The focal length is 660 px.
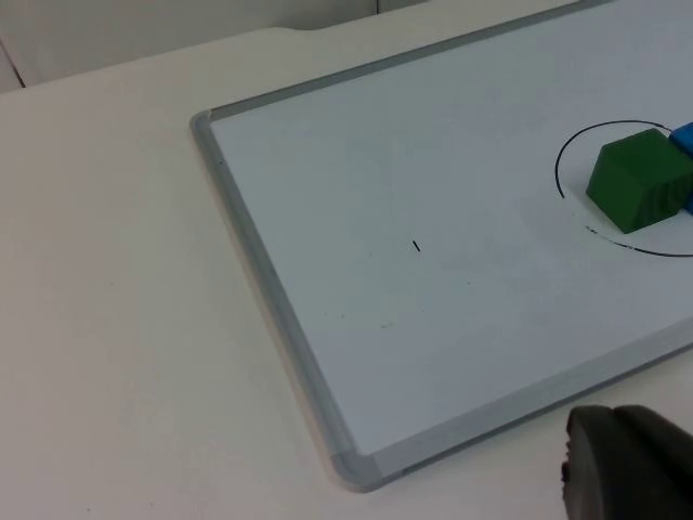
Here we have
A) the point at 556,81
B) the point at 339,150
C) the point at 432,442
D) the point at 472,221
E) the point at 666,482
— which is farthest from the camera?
the point at 556,81

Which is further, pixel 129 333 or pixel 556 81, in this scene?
pixel 556 81

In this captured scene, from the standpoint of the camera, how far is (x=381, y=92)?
24.73 inches

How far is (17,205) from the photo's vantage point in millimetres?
553

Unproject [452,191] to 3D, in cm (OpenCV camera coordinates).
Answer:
(8.2, -6.5, 53.8)

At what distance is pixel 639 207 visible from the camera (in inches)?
18.88

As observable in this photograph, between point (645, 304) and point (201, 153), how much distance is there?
1.237 ft

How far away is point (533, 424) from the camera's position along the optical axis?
408 mm

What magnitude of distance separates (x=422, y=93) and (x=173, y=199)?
0.821 feet

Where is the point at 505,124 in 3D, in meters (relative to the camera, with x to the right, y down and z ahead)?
(0.136, -0.130, 0.589)

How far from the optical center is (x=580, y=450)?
0.11 meters

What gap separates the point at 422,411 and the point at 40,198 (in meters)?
0.36

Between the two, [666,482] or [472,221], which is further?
[472,221]

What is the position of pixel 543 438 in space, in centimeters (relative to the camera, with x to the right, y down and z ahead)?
(11.6, 10.0, 40.2)

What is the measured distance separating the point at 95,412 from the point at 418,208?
0.28 meters

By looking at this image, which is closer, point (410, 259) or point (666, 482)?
point (666, 482)

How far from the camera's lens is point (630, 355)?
434 millimetres

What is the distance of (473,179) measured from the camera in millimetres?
546

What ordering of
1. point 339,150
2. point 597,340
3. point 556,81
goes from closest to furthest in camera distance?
point 597,340 → point 339,150 → point 556,81

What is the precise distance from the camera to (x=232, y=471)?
1.300ft

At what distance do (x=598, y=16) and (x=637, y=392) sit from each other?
44.5cm

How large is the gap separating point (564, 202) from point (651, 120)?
0.13m

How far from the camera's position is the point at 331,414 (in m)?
0.41
